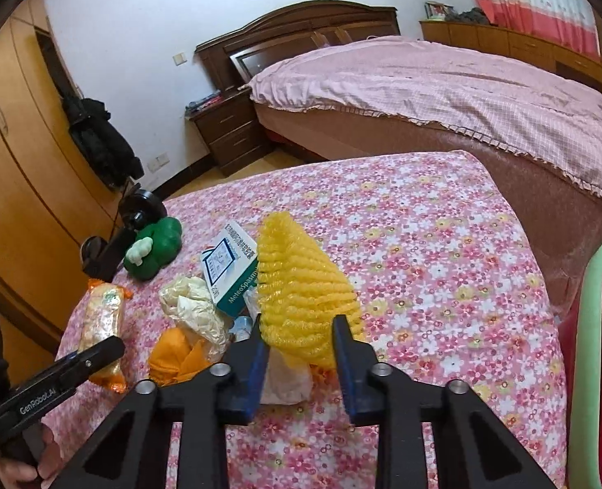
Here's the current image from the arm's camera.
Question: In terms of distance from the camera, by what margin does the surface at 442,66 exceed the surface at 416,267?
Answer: Roughly 70.0 centimeters

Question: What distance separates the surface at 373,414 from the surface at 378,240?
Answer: Roughly 15.3 centimeters

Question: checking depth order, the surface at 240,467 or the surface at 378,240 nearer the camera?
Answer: The surface at 240,467

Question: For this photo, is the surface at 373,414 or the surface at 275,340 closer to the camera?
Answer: The surface at 373,414

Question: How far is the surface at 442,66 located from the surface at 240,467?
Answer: Roughly 145.9 centimeters

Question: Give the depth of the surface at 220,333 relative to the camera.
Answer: Roughly 15.5 centimeters

